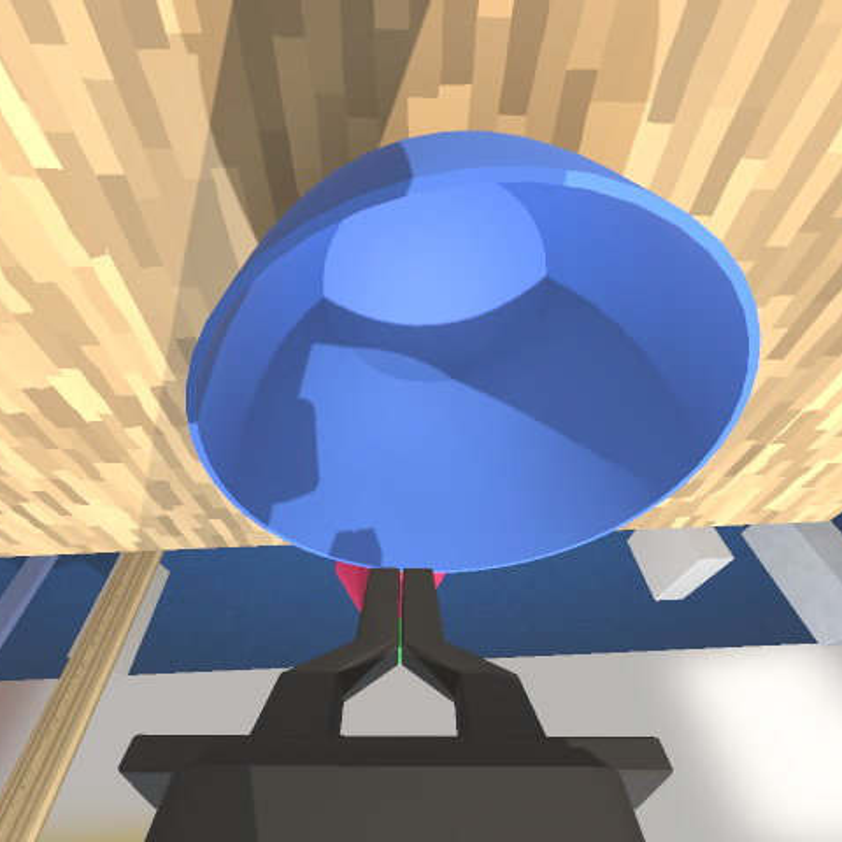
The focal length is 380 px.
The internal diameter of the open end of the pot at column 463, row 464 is 16.2 cm.
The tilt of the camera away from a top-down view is 45°.
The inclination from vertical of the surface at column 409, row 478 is 8°.
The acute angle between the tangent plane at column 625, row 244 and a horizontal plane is 81°.
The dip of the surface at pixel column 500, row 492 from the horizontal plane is 85°.
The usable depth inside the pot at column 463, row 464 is 11.5 cm.
